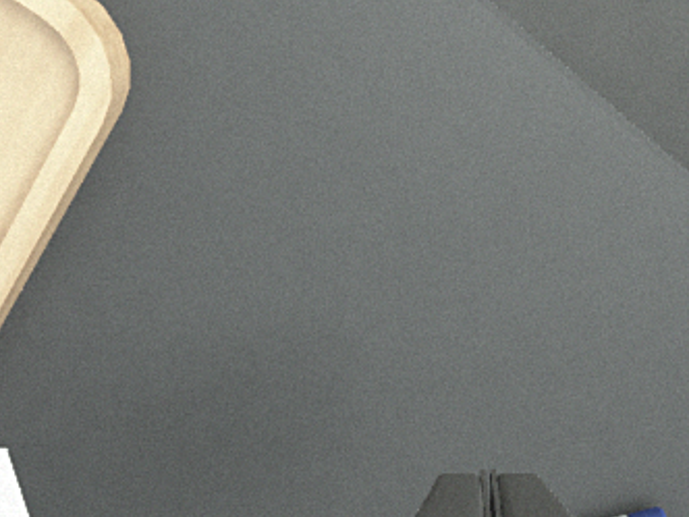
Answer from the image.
Which is the closer of the two, the point at (389, 196) or the point at (297, 428)? Tell me briefly.
Answer: Going with the point at (389, 196).
Please tell me the depth of the point at (177, 239) as seen from the camera. Report lengths in mm. Tell me briefly.
Answer: 198 mm, roughly.
Along the viewing direction, how far away is the point at (455, 343) (mm)? Tell me briefly.
Answer: Somewhere near 205 mm.
What distance separates the point at (44, 420) from the camera (mm)? Tell me briefly.
Answer: Around 228 mm.
Estimate the camera's range to the point at (561, 358). Report lengths in mm. Tell me briefly.
Answer: I'd estimate 205 mm.
How far is the point at (177, 239) away from the point at (297, 428) (mm)? Tell me briefly.
Answer: The distance is about 70 mm.
